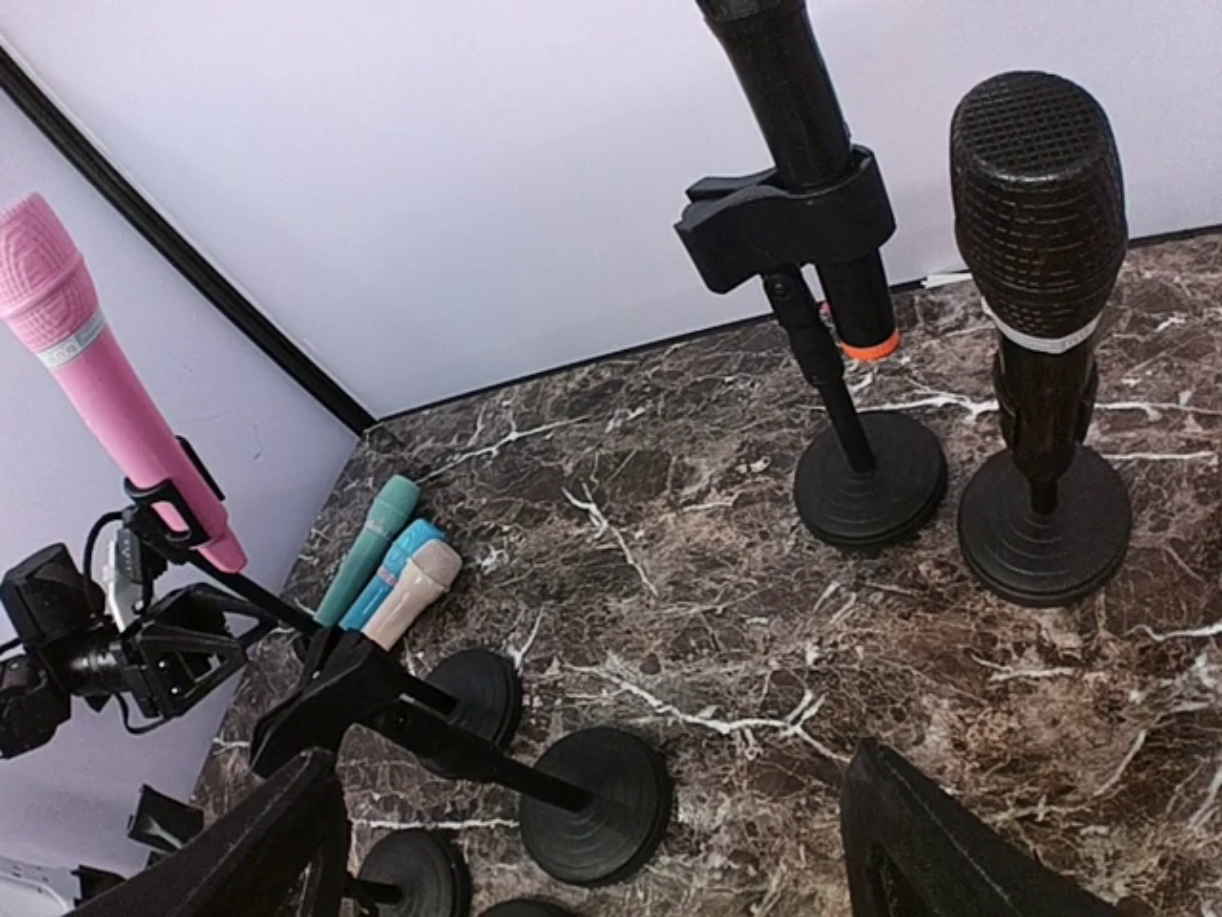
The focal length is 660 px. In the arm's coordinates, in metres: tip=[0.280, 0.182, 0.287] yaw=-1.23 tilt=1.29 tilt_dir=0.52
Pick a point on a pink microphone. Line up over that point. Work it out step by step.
Pink microphone: at (48, 297)
Going straight down, the gripper lands at: (880, 895)
Error right in the image ≈ -0.186 m
Error up in the image ≈ 0.156 m
Image right, in the arm's axes = (cos(yaw), sin(yaw)) = (cos(-1.23), sin(-1.23)) = (0.334, -0.942)
Image up, in the arm's axes = (-sin(yaw), cos(yaw)) = (0.942, 0.334)
Move = error right × image right + error up × image up = -0.186 × (0.334, -0.942) + 0.156 × (0.942, 0.334) = (0.085, 0.227) m
Target = tip + move = (0.280, 0.182) + (0.085, 0.227) = (0.365, 0.409) m
Length of the move = √(0.085² + 0.227²) = 0.242 m
Lined up before moving (within 0.02 m)? 0.242 ≥ 0.02, so no
